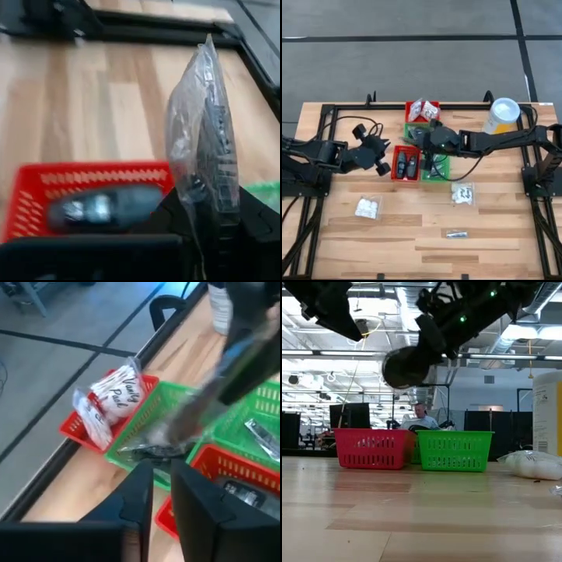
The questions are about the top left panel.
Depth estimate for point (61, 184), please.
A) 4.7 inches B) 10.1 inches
B
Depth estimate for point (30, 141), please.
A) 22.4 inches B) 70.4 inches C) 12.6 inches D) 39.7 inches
C
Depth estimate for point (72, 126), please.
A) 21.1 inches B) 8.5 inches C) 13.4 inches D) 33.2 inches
C
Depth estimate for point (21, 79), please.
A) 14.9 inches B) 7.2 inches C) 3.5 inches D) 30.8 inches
A
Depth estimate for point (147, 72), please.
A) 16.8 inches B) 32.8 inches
A
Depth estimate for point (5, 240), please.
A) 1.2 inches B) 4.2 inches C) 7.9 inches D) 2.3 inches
C
